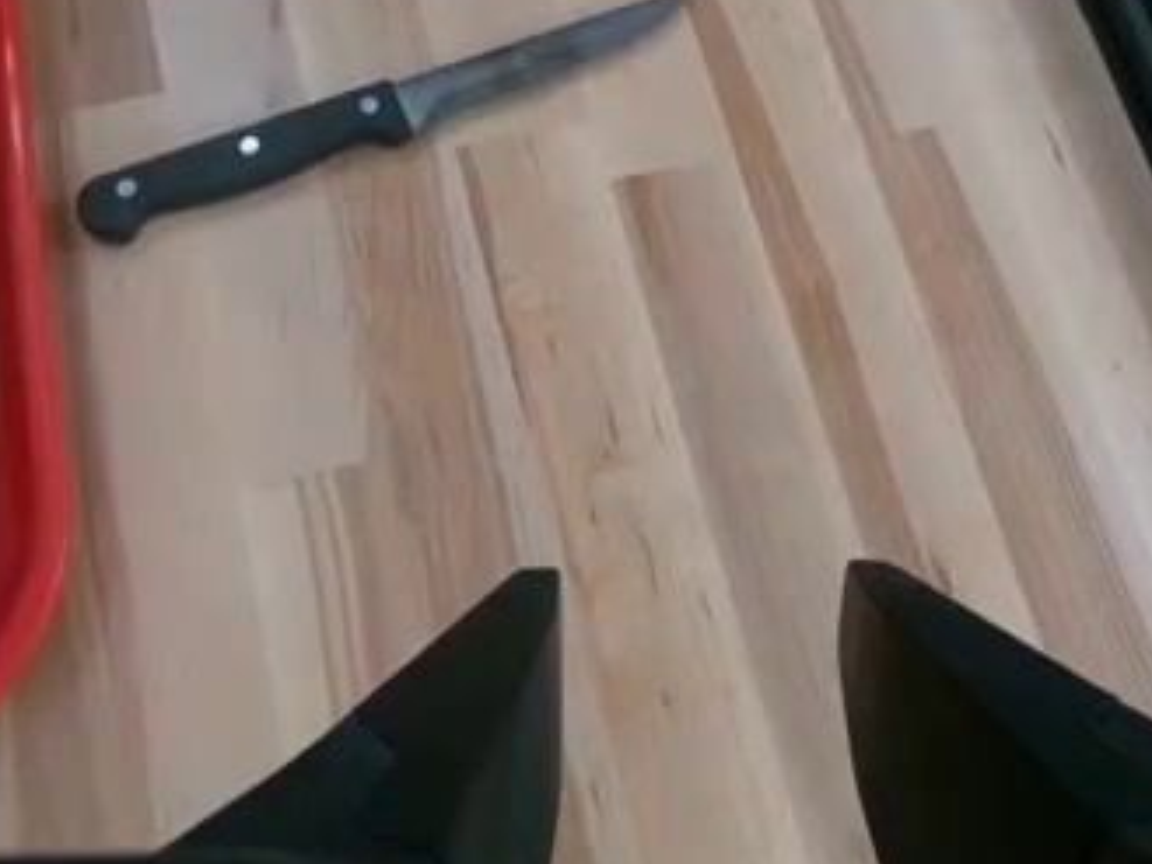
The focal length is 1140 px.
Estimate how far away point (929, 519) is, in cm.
34.9
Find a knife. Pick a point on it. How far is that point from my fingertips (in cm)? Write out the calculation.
Where the fingertips would meet: at (699, 615), depth ≈ 10.9 cm
Knife: at (365, 124), depth ≈ 36.1 cm
Forward = object depth − fingertip depth = 36.1 − 10.9 = 25.2 cm
Right of the fingertips ≈ -8.1 cm
Down from the fingertips ≈ -11.3 cm
Total distance = √(forward² + right² + down²) = √(25.2² + (-8.1)² + (-11.3)²) = 28.8 cm
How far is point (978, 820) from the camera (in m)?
0.074
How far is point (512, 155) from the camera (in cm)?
37.3
